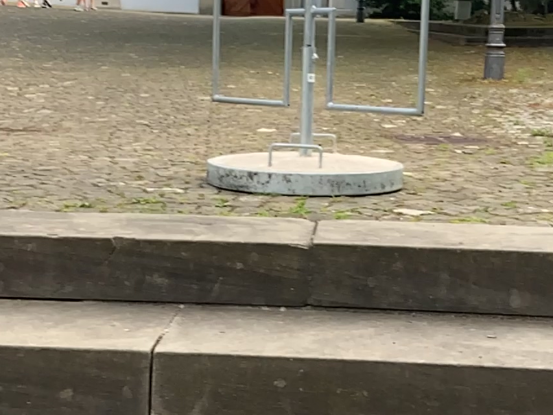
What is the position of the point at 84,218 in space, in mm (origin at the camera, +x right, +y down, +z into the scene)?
(-455, 27, 2475)

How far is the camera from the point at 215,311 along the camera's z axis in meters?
2.12

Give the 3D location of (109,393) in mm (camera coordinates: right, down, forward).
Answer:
(-312, 347, 1955)

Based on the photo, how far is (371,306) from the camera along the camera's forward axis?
7.01ft

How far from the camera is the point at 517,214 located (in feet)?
8.76

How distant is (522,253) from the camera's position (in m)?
2.34

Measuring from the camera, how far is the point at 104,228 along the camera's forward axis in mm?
2403

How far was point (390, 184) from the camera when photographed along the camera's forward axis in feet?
9.54

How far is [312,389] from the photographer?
194 centimetres

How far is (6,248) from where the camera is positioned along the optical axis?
2.35 m

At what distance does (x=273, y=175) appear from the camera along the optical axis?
2.96 meters
